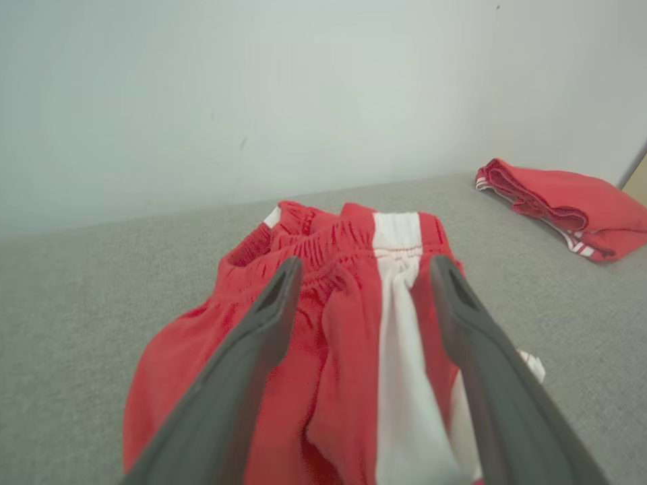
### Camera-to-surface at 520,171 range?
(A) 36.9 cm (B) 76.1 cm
(A)

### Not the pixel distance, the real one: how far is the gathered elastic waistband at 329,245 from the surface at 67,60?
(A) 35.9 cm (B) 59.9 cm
(A)

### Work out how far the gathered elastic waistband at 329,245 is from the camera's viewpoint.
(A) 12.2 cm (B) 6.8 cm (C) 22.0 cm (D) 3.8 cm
(A)

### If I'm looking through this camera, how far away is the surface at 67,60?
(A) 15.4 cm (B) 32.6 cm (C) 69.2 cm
(B)

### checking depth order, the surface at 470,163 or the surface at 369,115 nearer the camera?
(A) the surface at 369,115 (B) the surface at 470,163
(A)

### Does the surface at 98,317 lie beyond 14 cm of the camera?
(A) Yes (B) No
(A)

